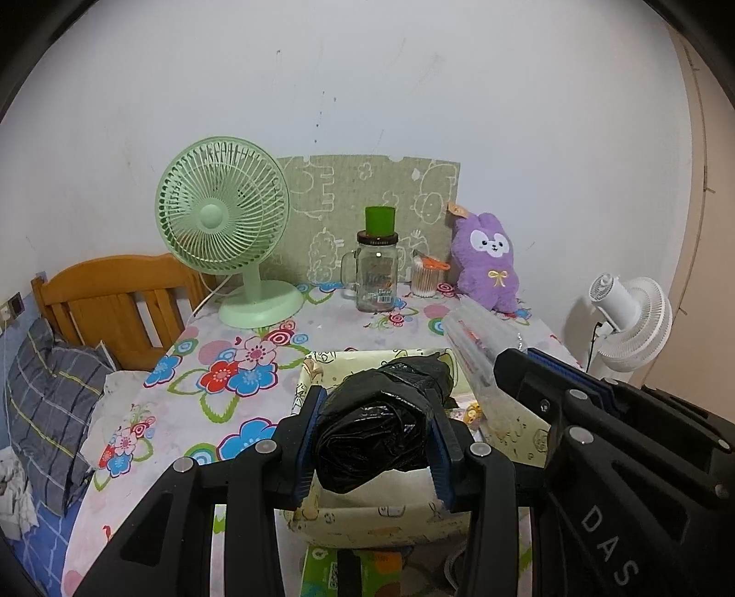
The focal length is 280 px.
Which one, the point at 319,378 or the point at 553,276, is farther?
the point at 553,276

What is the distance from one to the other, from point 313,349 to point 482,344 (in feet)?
1.024

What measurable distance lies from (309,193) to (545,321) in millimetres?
732

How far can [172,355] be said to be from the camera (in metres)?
0.391

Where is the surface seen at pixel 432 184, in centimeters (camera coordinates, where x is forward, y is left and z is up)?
(53.8, -13.2, 28.9)

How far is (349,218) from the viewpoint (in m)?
0.569

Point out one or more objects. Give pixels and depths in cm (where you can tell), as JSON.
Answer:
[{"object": "wooden headboard", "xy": [115, 299]}, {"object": "cotton-swab pot", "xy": [425, 278], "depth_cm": 55.8}, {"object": "green desk fan", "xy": [225, 239], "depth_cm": 34.8}, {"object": "purple plush rabbit", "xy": [489, 262], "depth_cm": 50.6}, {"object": "pale yellow fabric bin", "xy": [381, 515], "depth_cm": 13.0}, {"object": "crumpled black plastic bag", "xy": [377, 432], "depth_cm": 7.8}]

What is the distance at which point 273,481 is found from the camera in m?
0.064

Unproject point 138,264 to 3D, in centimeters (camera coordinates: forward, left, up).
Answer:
(52.8, 58.9, 14.3)

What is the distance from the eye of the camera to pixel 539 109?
1.421 feet

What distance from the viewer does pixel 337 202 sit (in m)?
0.550

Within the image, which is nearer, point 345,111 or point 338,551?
point 338,551

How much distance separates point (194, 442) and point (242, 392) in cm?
9.8

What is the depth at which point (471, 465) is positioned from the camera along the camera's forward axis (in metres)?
0.068

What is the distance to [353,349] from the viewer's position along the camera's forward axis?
1.400 feet

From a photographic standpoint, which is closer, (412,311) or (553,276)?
(412,311)

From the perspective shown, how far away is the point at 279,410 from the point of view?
1.035 feet

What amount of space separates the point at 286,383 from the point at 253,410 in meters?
0.060
